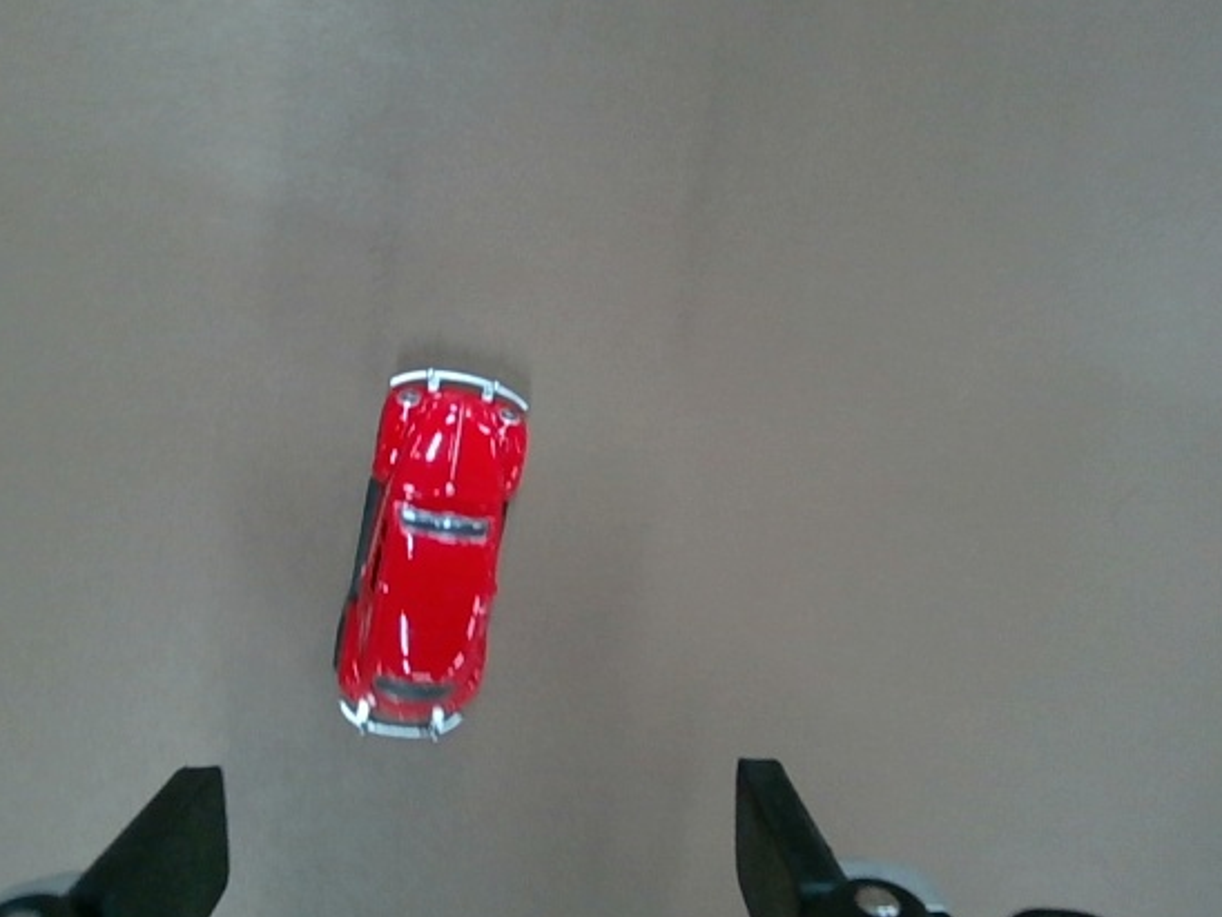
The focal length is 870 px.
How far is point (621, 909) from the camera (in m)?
0.317
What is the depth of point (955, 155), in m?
0.303
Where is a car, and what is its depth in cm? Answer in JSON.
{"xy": [451, 445], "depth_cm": 25.2}
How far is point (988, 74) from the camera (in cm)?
30.1
